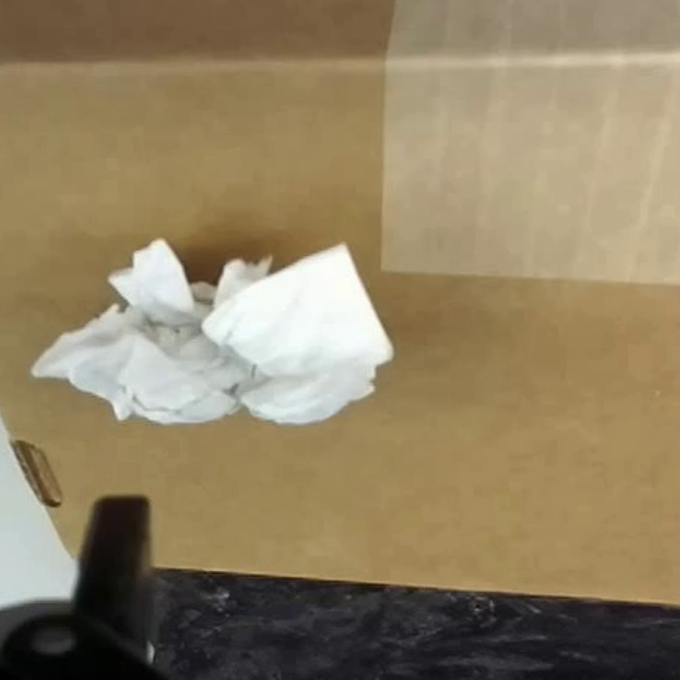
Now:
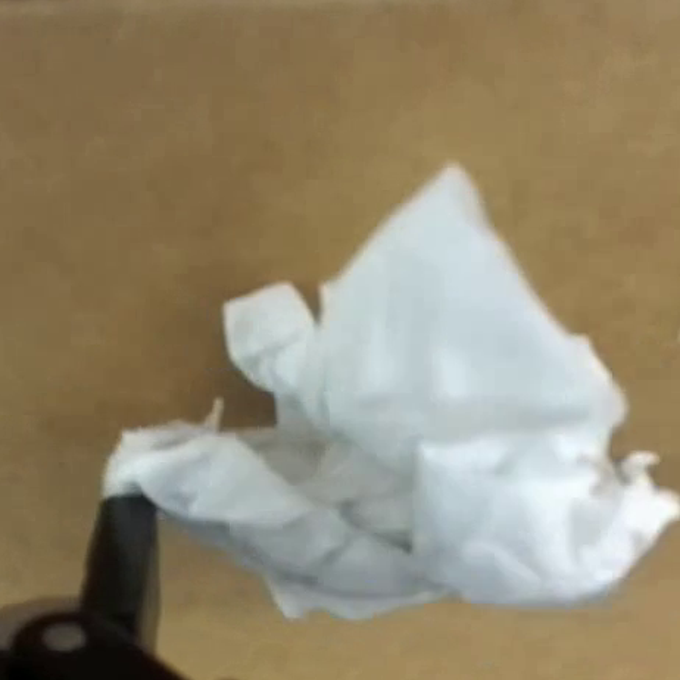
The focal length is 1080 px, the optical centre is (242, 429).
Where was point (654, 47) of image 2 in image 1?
[307, 103]
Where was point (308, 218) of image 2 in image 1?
[144, 184]
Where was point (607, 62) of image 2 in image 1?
[283, 109]
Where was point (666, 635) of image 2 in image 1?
[454, 484]
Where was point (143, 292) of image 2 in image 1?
[62, 221]
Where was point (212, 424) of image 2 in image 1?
[115, 304]
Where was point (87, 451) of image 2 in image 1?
[47, 316]
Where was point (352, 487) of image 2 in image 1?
[173, 343]
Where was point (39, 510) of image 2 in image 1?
[25, 353]
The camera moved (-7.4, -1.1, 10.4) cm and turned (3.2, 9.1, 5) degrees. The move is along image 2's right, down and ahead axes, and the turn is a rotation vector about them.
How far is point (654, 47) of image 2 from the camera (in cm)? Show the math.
Match in image 1: (307, 103)
Lens distortion: small
Without the rotation = (307, 103) rotated by (-3.2, -9.1, -5) degrees = (110, 169)
Disparity in x = 110 - 654 = -544 px
Pixels from centre = 110 - 242 = -132 px
Depth = (focal length × move right - pixels from centre × move ahead) / disparity = (1080 × (-7.4) - (-132) × 10.4) / (-544) = (-7992 - (-1372.8)) / (-544) = -6619.2 / (-544) = 12.2 cm
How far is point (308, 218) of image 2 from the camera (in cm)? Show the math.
Match in image 1: (144, 184)
Lens distortion: small
Without the rotation = (144, 184) rotated by (-3.2, -9.1, -5) degrees = (-50, 258)
Disparity in x = -50 - 308 = -358 px
Pixels from centre = -50 - 242 = -292 px
Depth = (focal length × move right - pixels from centre × move ahead) / disparity = (1080 × (-7.4) - (-292) × 10.4) / (-358) = (-7992 - (-3036.8)) / (-358) = -4955.2 / (-358) = 13.8 cm
